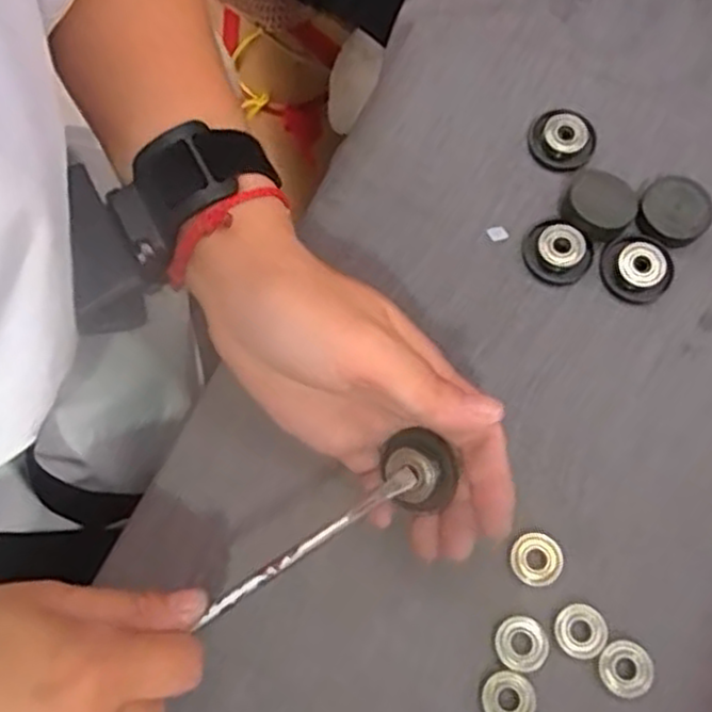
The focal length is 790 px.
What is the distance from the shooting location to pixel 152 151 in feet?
0.971

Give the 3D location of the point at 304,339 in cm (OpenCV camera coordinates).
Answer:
(-1.8, -0.6, 27.1)

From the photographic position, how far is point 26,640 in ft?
0.777

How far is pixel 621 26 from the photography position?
0.424 meters

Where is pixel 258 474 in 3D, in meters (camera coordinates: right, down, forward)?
(-0.043, 0.052, 0.343)

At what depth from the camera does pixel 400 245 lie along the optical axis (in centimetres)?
37.9

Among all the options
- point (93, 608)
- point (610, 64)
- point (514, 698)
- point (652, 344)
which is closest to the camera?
point (93, 608)

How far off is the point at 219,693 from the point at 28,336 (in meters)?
0.167

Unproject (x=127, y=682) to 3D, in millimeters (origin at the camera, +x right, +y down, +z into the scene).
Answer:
(-70, 100, 242)

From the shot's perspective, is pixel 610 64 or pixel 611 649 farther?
pixel 610 64

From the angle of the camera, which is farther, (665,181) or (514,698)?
(665,181)

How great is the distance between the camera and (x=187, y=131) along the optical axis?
11.62 inches

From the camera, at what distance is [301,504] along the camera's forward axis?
34.2 centimetres

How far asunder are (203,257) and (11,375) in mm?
80

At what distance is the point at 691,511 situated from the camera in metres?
0.344

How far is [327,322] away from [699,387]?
0.625ft

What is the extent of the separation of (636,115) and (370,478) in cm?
22.8

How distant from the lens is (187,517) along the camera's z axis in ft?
1.126

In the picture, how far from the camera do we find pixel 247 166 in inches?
11.78

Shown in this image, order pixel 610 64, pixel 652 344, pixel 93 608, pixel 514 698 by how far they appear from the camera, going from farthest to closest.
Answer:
pixel 610 64
pixel 652 344
pixel 514 698
pixel 93 608

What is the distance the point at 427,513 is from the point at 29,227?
178 millimetres

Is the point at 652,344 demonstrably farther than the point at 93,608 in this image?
Yes

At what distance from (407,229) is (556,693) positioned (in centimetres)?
21.2
